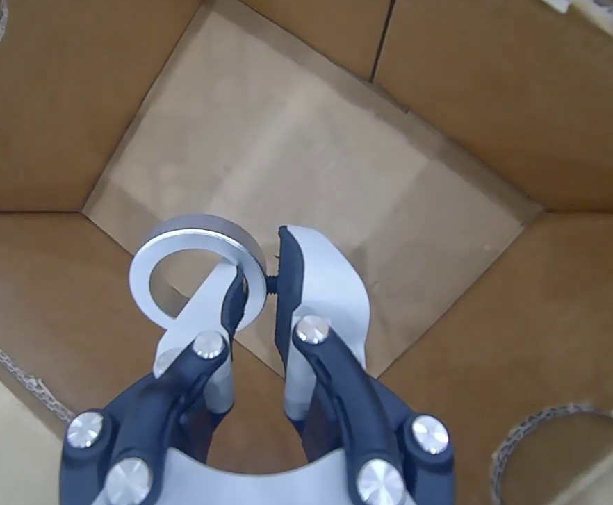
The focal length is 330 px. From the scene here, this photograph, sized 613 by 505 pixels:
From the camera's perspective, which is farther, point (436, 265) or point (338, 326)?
point (436, 265)

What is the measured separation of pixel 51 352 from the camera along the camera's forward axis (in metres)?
0.15

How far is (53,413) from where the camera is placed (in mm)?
127

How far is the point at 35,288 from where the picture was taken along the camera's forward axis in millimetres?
170

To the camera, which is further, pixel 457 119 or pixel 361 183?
pixel 361 183

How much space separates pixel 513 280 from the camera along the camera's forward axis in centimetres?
21.0

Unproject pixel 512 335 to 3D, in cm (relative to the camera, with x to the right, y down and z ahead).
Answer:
(10.5, 4.2, 17.6)

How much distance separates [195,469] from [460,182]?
0.24 metres

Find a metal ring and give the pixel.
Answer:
(197, 270)

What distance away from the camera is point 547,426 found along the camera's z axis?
0.12 m

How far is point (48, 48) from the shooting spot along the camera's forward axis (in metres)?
0.16

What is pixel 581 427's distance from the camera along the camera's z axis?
115 mm

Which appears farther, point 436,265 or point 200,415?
point 436,265

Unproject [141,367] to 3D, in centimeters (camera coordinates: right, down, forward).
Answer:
(-9.5, 6.6, 17.9)

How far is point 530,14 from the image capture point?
0.350 feet

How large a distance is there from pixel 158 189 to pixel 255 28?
0.479ft

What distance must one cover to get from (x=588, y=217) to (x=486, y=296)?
71mm

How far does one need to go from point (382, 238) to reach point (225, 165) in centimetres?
13.4
